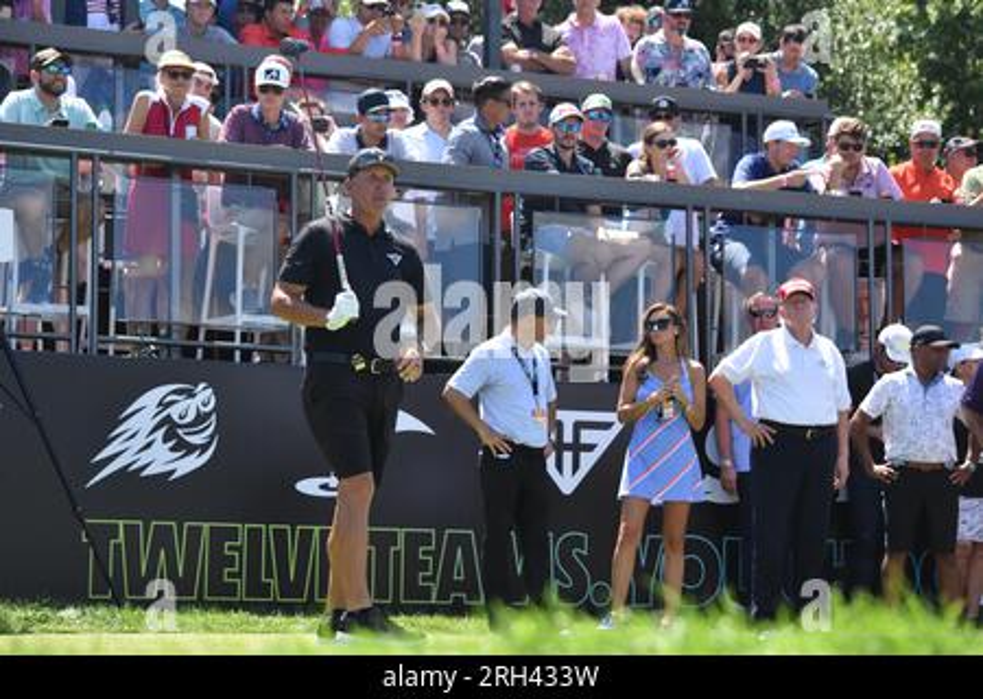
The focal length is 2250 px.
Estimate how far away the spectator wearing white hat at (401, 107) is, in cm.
1543.8
